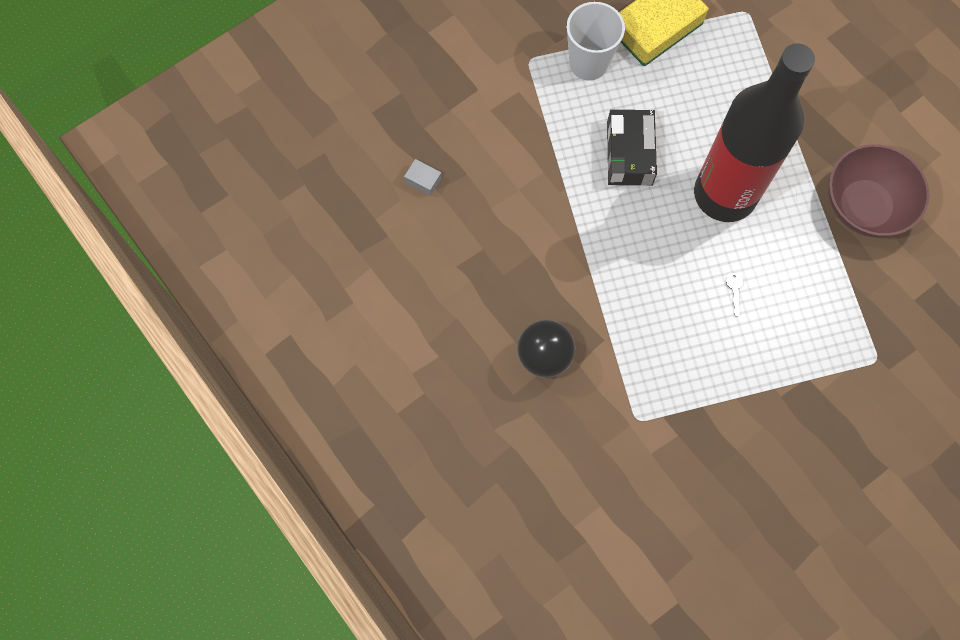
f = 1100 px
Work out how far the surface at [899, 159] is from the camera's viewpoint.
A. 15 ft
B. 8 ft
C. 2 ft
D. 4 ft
D
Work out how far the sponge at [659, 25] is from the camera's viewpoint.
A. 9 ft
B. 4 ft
B
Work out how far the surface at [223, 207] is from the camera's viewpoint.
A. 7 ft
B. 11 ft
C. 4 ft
C
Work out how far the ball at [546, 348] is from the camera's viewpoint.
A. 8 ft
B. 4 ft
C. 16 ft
B
